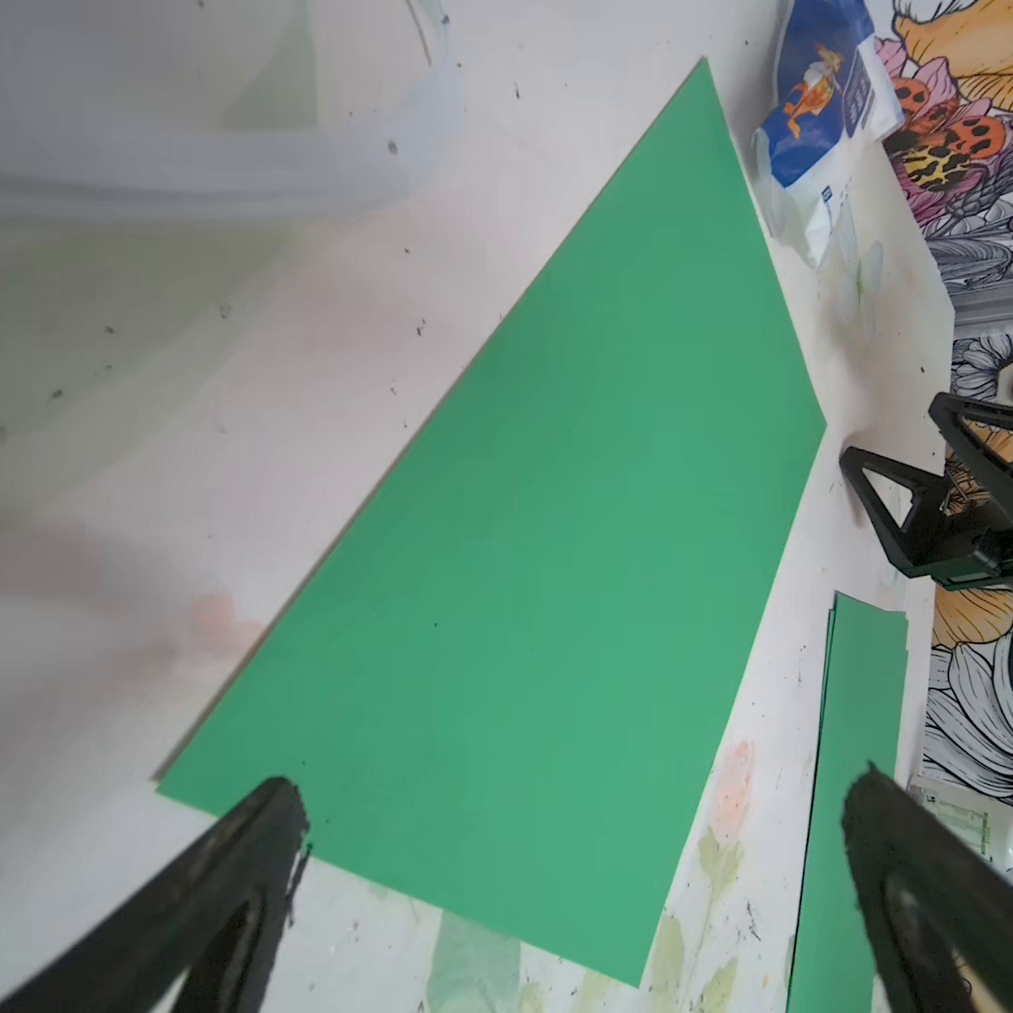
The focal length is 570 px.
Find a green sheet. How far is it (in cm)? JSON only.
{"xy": [490, 684], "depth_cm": 16.6}
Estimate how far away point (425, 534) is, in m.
0.149
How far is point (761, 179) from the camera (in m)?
0.269
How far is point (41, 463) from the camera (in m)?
0.095
